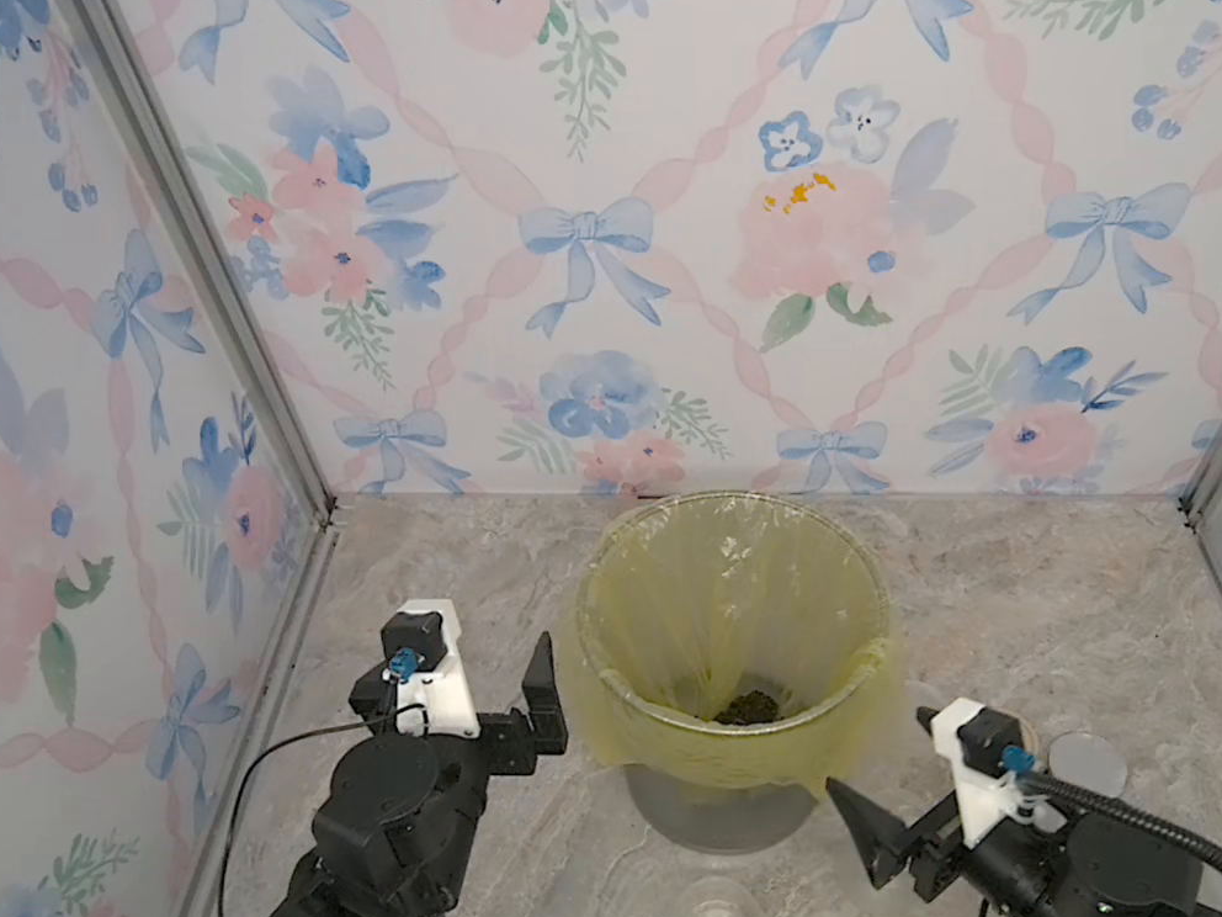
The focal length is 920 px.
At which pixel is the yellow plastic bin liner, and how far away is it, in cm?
(766, 618), 89.6 cm
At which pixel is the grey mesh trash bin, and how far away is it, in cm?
(721, 819), 95.1 cm
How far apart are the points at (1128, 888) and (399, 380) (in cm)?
97.4
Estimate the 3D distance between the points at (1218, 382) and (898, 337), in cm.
40.4
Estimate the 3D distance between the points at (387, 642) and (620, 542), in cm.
30.5
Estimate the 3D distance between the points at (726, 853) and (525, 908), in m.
0.203
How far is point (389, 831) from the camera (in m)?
0.485
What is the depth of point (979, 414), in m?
1.175
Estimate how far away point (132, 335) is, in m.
0.878
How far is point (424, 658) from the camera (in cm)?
55.5
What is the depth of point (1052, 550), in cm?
118.4
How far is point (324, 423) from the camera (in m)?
1.171
